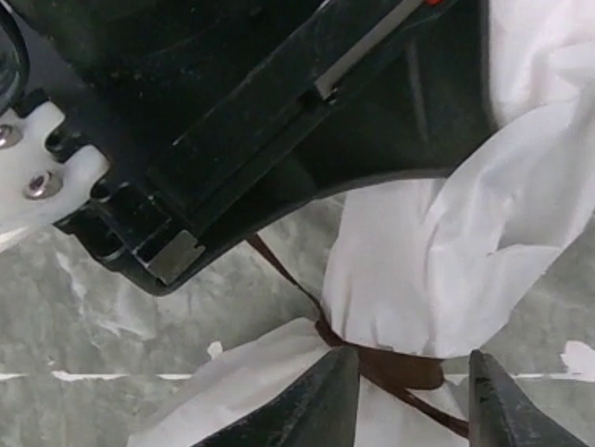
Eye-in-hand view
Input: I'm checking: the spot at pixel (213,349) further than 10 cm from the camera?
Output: yes
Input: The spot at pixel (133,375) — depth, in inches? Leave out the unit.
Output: 10.1
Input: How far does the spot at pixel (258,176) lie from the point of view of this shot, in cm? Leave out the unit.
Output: 14.4
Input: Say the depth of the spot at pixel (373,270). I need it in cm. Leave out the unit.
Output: 21.3
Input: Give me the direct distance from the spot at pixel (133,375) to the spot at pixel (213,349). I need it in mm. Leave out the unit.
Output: 32
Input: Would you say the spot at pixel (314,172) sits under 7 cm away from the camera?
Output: no
